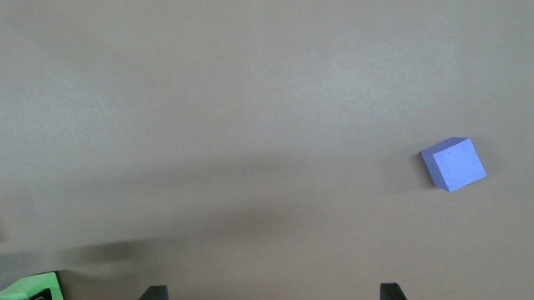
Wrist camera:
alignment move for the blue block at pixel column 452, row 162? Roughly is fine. right: 23 centimeters / up: 1 centimeter
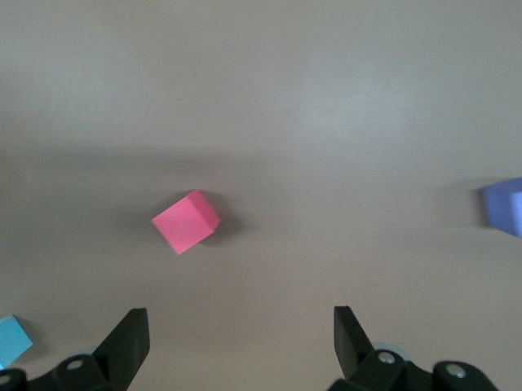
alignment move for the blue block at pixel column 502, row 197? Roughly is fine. right: 33 centimeters / up: 3 centimeters
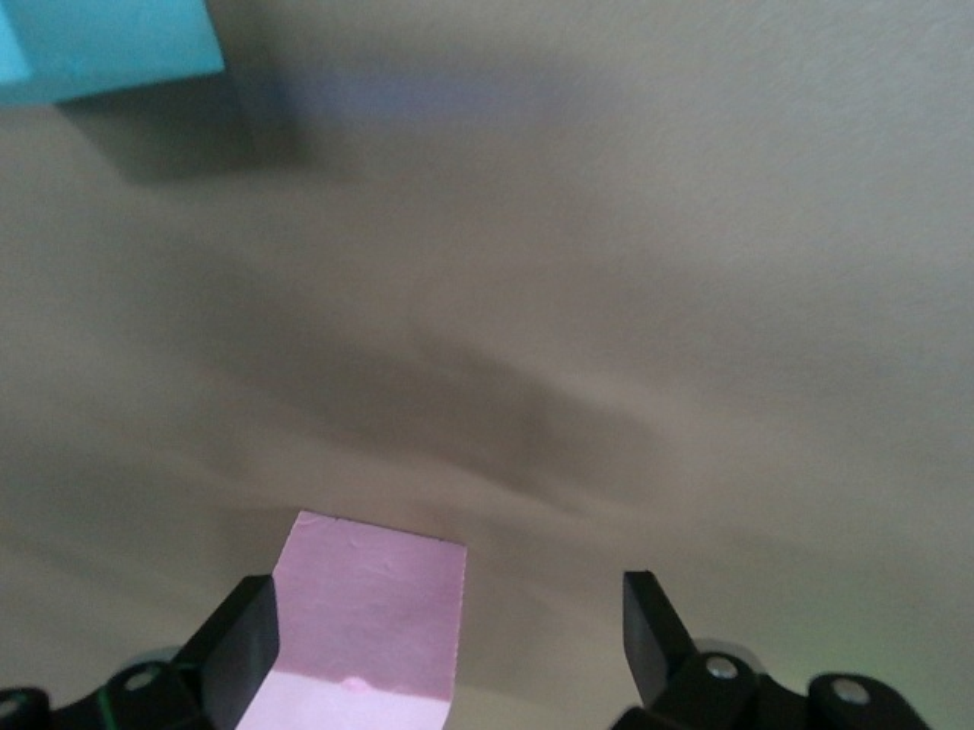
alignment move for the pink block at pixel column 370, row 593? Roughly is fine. left: 3 centimeters / down: 2 centimeters
